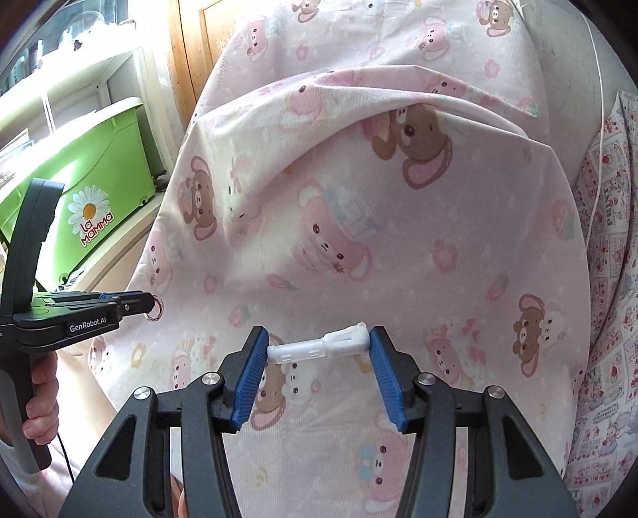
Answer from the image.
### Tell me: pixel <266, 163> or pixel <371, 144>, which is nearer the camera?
pixel <371, 144>

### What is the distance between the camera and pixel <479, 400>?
2.4 inches

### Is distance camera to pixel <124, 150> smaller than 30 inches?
yes

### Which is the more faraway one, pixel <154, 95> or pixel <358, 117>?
pixel <154, 95>

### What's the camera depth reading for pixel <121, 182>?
15.8 inches

